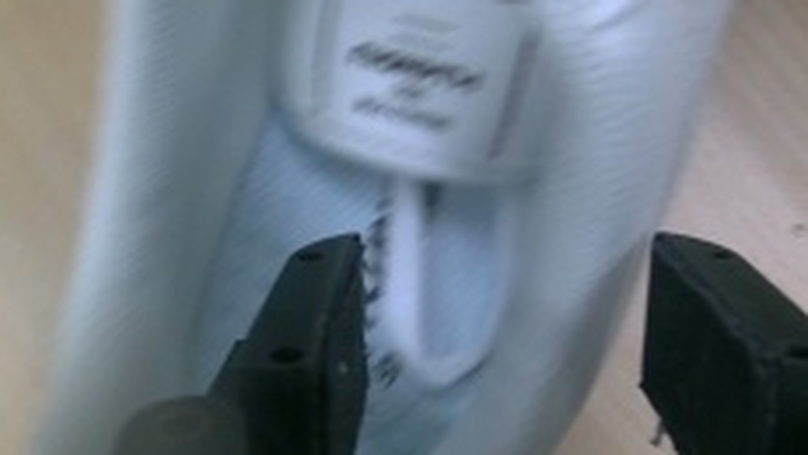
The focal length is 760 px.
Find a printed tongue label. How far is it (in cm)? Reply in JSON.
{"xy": [400, 99], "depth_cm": 13.6}
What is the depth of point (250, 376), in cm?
7.3
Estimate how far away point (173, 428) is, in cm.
6.7
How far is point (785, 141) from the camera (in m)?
0.19
